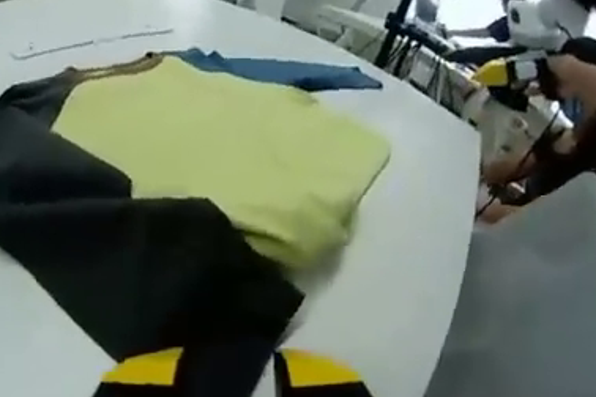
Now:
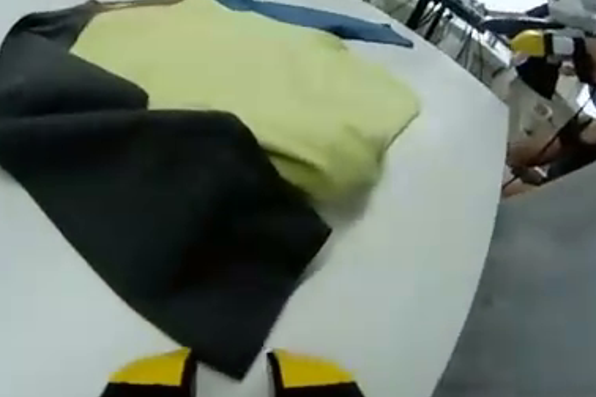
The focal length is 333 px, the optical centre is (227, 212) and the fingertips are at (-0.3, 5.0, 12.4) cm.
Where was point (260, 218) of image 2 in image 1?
[237, 293]
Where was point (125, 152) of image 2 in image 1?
[112, 239]
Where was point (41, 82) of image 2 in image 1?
[28, 164]
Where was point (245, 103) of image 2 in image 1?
[218, 181]
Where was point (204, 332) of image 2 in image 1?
[191, 393]
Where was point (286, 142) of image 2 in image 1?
[255, 220]
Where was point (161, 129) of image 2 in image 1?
[144, 218]
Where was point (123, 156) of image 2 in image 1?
[111, 244]
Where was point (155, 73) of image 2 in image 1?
[134, 153]
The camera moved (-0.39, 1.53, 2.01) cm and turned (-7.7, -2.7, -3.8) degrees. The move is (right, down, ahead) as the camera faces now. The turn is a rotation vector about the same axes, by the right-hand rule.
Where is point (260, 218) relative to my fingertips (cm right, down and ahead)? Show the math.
Same point in image 1: (237, 293)
Lens distortion: too large to triangulate
Depth by eye ≈ 15.7 cm
Right of the camera = (x − centre x) × depth / focal length = (260 − 227) × 15.7 / 333 = 1.6 cm
Down from the camera = (y − centre y) × depth / focal length = (218 − 212) × 15.7 / 333 = 0.3 cm
From the fingertips = (right, down, depth) − fingertips = (1.6, 0.3, 15.7) − (-0.3, 5.0, 12.4) = (1.9, -4.7, 3.3) cm
Between the fingers? no
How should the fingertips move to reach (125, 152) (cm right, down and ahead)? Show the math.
Same point in image 1: (112, 239)
Lens distortion: too large to triangulate
Depth by eye ≈ 15.3 cm
Right of the camera ≈ -4.9 cm
Down from the camera ≈ -2.9 cm
From the fingertips = (right, down, depth) − fingertips = (-4.9, -2.9, 15.3) − (-0.3, 5.0, 12.4) = (-4.6, -7.9, 2.9) cm
Between the fingers? no
